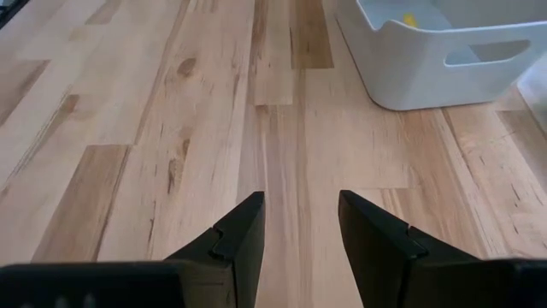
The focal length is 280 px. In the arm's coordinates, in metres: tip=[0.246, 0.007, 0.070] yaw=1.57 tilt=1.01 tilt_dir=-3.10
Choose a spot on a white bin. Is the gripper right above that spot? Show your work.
White bin: at (489, 33)
Spot straight below the gripper: (304, 261)
Error right in the image: about 0.127 m
Error up in the image: about 0.121 m
Image right, in the arm's axes = (cos(yaw), sin(yaw)) = (cos(1.57), sin(1.57)) = (0.001, 1.000)
Image up, in the arm's axes = (-sin(yaw), cos(yaw)) = (-1.000, 0.001)
Move = error right * image right + error up * image up = 0.127 * (0.001, 1.000) + 0.121 * (-1.000, 0.001) = (-0.121, 0.127) m
New position = tip + move = (0.246, 0.007) + (-0.121, 0.127) = (0.125, 0.134) m
Length of the move = sqrt((-0.121)^2 + 0.127^2) = 0.175 m
Lined up (within 0.02 m)? 0.175 >= 0.02, so no
